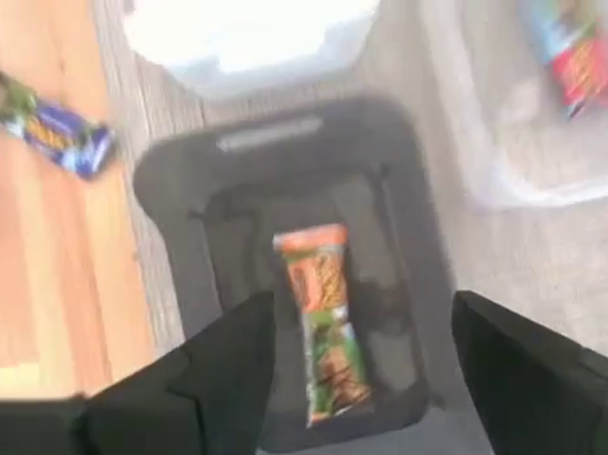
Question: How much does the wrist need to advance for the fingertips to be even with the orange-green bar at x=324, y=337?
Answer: 12cm

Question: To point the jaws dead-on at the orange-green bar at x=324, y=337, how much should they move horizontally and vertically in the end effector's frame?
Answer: left by 1cm / down by 9cm

